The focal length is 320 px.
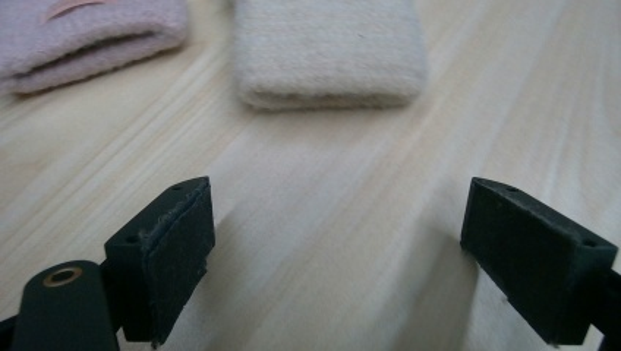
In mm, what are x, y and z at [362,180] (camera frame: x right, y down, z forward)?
(19, 2, 114)

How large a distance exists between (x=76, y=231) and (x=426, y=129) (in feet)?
0.427

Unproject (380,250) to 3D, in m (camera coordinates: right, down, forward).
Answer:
(0.022, 0.024, 0.102)

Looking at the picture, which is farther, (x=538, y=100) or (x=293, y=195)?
(x=538, y=100)

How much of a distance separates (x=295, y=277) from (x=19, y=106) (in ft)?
0.434

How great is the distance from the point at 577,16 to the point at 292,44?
148 mm

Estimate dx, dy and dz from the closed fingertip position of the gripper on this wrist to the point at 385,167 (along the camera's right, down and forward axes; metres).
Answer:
(0.018, -0.010, 0.003)

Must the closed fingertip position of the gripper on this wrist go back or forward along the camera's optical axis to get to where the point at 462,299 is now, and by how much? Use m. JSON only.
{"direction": "back", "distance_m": 0.018}

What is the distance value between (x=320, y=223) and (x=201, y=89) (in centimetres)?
7.7

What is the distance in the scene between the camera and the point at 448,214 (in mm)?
108

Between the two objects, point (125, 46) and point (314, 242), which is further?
point (125, 46)

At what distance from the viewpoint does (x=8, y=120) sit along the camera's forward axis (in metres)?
0.125

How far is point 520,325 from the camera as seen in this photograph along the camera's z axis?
92 millimetres

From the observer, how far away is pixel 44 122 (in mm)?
125

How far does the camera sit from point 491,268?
0.264 ft

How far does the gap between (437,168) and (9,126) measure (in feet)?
0.544

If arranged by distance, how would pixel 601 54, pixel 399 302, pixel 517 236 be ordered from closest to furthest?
pixel 517 236
pixel 399 302
pixel 601 54

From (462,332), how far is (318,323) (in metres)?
0.041

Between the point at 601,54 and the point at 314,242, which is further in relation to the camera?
the point at 601,54

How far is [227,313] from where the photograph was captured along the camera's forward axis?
3.69 inches

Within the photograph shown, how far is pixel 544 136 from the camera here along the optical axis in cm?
12.3

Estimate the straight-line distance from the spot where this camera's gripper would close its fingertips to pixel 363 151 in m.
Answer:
0.021

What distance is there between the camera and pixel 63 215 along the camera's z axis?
0.352ft

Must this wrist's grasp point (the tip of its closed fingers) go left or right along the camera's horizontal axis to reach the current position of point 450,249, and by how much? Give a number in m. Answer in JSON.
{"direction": "right", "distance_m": 0.036}

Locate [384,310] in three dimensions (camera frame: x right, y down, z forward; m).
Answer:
(0.022, 0.040, 0.094)

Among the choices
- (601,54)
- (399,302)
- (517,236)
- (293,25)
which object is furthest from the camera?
(601,54)

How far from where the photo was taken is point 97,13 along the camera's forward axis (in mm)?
125
